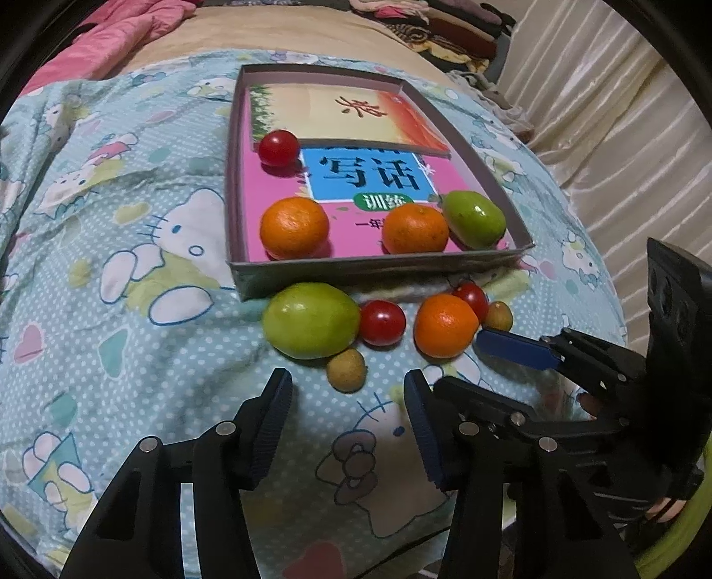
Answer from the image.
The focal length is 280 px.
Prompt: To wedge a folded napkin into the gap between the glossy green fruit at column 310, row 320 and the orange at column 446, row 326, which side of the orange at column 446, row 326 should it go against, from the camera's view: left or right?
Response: left

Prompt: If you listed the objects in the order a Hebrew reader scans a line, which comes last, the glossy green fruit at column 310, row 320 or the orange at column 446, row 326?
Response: the glossy green fruit

